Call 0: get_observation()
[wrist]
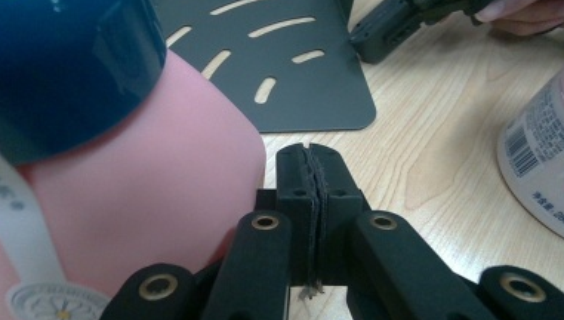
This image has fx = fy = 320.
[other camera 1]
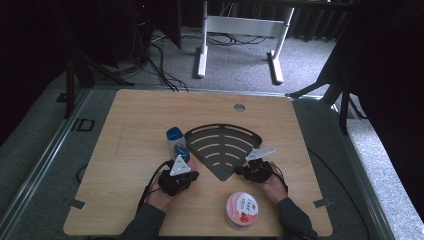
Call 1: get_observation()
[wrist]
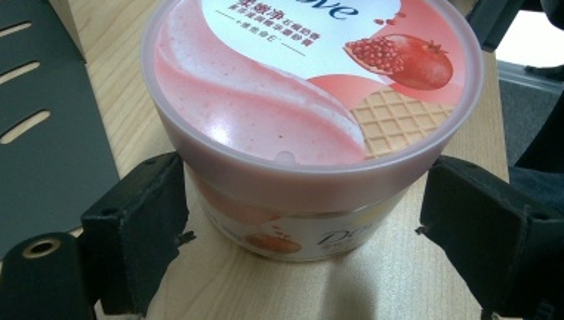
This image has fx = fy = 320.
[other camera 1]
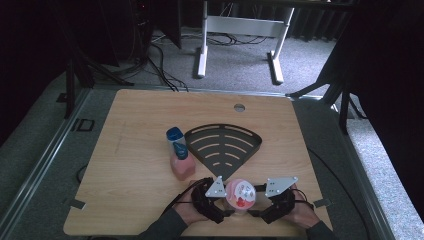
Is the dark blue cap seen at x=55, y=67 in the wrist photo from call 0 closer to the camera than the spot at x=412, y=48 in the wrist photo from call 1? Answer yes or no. Yes
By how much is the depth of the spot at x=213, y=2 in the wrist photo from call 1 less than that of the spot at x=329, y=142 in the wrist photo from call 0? 3.7 inches
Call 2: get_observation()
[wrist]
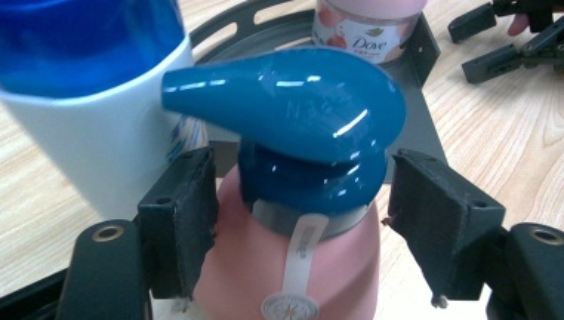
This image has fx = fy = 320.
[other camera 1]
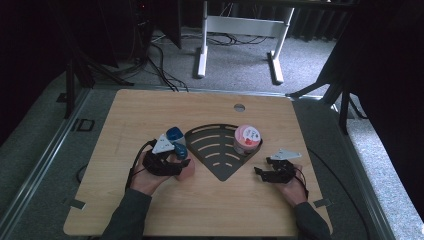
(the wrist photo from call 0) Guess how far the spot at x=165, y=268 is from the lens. Approx. 2.4 inches
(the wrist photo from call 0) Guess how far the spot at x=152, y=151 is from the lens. Approx. 3.2 inches
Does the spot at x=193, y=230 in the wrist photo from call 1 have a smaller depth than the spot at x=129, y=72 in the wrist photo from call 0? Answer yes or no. No
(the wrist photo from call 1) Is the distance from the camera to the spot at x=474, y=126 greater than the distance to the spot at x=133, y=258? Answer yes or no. Yes
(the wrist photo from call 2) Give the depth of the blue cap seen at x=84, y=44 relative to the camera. Approx. 2.2 inches
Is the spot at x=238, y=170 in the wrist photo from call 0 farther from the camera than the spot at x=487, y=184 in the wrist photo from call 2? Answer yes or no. No
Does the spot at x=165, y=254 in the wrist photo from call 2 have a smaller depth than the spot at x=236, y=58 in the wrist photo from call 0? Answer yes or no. Yes
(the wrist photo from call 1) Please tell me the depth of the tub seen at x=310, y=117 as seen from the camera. Approx. 2.8 inches
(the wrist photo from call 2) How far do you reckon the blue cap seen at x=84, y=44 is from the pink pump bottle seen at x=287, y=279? Approx. 2.9 inches
